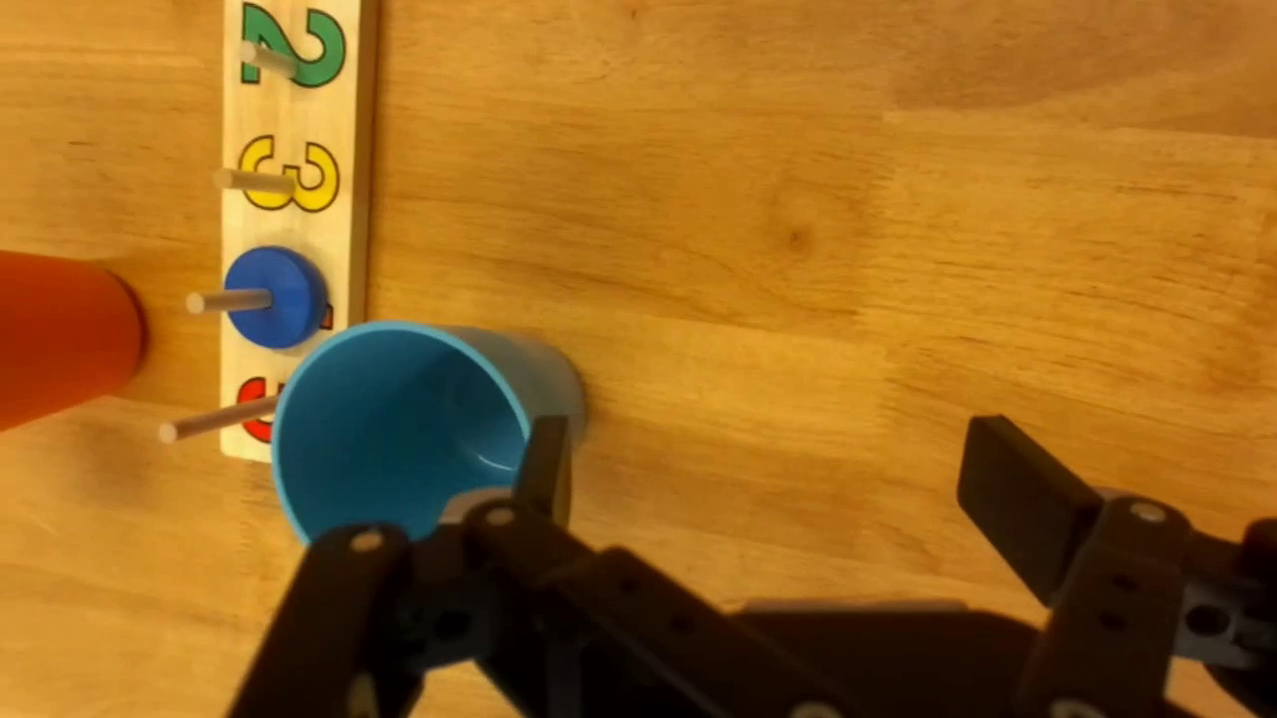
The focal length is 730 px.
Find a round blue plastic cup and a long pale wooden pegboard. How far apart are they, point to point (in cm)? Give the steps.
Round blue plastic cup: pixel (398, 425), depth: about 24.9 cm
Long pale wooden pegboard: pixel (298, 229), depth: about 27.0 cm
Difference in the image plane: about 8.3 cm
Depth difference = 27.0 - 24.9 = 2.1 cm
Total distance = sqrt(difference in the image plane^2 + depth difference^2) = sqrt(8.3^2 + 2.1^2) = 8.6 cm
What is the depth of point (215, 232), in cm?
29.2
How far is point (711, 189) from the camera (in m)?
0.250
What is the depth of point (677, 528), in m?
0.270
